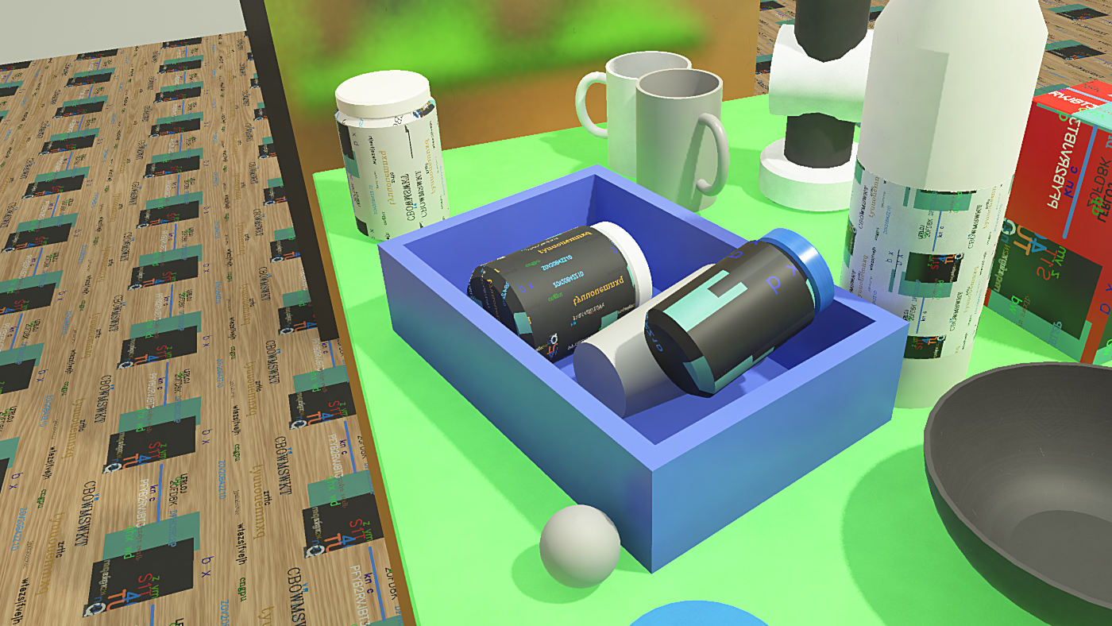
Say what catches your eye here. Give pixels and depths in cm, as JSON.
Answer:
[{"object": "ball", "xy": [580, 546], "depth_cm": 46.8}, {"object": "mug", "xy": [681, 137], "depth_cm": 79.5}]

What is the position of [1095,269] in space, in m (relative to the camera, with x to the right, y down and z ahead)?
(0.346, -0.028, 0.596)

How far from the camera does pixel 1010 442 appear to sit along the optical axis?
52.9 centimetres

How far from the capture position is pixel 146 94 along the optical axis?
402.0 cm

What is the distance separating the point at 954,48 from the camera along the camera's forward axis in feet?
1.550

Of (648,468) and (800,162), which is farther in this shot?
(800,162)

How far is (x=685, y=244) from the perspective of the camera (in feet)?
2.221

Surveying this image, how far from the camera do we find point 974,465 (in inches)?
20.45

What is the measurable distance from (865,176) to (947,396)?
0.135 m

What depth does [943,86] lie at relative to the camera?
0.483m

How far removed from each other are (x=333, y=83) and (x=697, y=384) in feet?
2.226

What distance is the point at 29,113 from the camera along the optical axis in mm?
3891

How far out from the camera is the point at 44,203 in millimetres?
3152

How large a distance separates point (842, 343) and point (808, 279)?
4.3 cm

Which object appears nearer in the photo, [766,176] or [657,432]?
[657,432]

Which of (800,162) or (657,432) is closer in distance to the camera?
(657,432)

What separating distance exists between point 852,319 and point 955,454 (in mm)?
100

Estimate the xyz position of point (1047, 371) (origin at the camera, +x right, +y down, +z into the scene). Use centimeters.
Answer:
(27.7, 3.3, 52.4)
